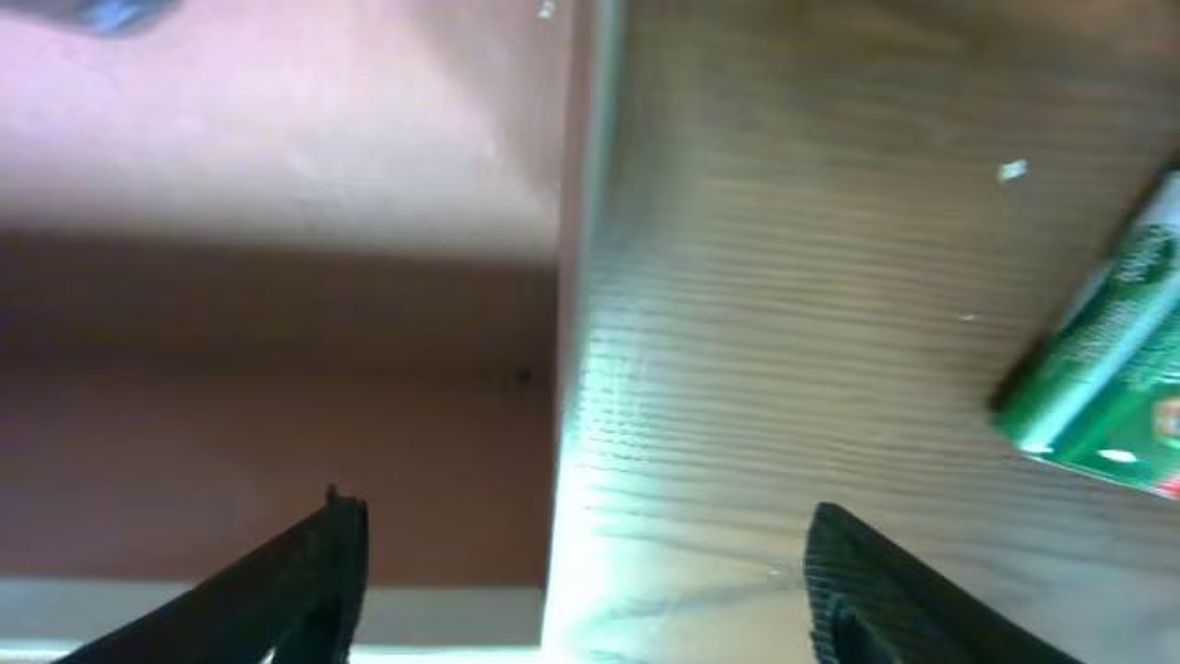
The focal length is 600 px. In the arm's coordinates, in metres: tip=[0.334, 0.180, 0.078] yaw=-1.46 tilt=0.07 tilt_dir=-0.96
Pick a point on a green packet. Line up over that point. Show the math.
Green packet: at (1088, 417)
Where the gripper would land: (567, 329)
Gap right in the picture ≈ 0.146 m
Gap up in the picture ≈ -0.018 m
Picture right, in the arm's axes = (cos(yaw), sin(yaw)) = (cos(-1.46), sin(-1.46)) = (0.111, -0.994)
Picture up, in the arm's axes = (-sin(yaw), cos(yaw)) = (0.994, 0.111)
Move = gap right * picture right + gap up * picture up = 0.146 * (0.111, -0.994) + (-0.018) * (0.994, 0.111) = (-0.002, -0.147) m
Goal = tip + move = (0.334, 0.180) + (-0.002, -0.147) = (0.332, 0.033) m
Distance to move = sqrt((-0.002)^2 + (-0.147)^2) = 0.147 m
Lined up before moving (within 0.02 m)? 0.147 >= 0.02, so no
